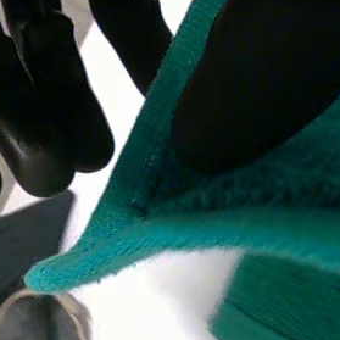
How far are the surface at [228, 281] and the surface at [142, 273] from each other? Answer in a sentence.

Measured point to point, the surface at [228, 281] and the surface at [142, 273] are 75 millimetres apart.

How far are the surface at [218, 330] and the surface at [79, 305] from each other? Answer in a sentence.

Measured point to point, the surface at [218, 330] and the surface at [79, 305] are 135 millimetres apart.

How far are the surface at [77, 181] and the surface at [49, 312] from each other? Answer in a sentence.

Measured point to point, the surface at [77, 181] and the surface at [49, 312] are 140 millimetres apart.

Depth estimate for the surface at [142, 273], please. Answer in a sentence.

From the lens, the surface at [142, 273] is about 282 millimetres away.

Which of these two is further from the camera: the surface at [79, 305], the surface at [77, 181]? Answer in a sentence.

In this photo, of the surface at [79, 305] and the surface at [77, 181], the more distant one is the surface at [77, 181].

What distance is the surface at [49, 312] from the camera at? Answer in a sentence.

The picture puts the surface at [49, 312] at a depth of 302 millimetres.

